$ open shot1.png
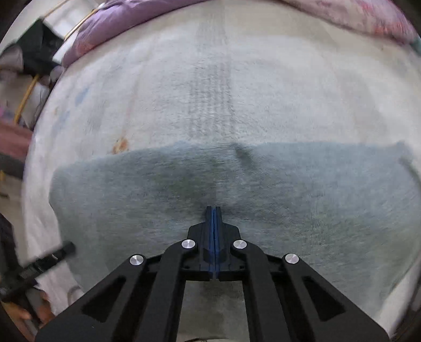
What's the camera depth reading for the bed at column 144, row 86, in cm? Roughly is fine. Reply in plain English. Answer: The bed at column 144, row 86 sits 23 cm from the camera.
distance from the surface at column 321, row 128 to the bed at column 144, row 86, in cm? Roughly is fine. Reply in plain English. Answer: Going straight from the surface at column 321, row 128 to the bed at column 144, row 86 covers 26 cm.
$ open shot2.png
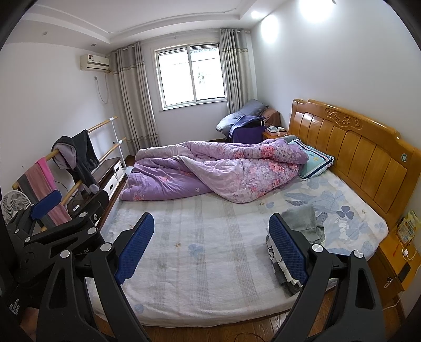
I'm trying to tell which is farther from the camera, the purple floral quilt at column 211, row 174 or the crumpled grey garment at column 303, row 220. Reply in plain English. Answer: Ranking the purple floral quilt at column 211, row 174 and the crumpled grey garment at column 303, row 220 by depth, the farther comes out as the purple floral quilt.
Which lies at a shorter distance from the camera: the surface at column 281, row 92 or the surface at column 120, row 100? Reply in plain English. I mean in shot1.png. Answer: Measured from the camera, the closer of the surface at column 281, row 92 and the surface at column 120, row 100 is the surface at column 281, row 92.
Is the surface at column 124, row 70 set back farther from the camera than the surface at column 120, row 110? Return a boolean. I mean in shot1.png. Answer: true
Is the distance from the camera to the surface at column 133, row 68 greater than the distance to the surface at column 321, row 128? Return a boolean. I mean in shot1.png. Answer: true
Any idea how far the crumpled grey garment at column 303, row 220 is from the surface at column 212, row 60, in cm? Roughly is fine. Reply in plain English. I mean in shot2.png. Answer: The surface at column 212, row 60 lies at a distance from the crumpled grey garment at column 303, row 220 of about 328 cm.
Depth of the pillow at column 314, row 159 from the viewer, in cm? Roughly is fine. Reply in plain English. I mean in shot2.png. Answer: From where the picture was taken, the pillow at column 314, row 159 is about 124 cm away.
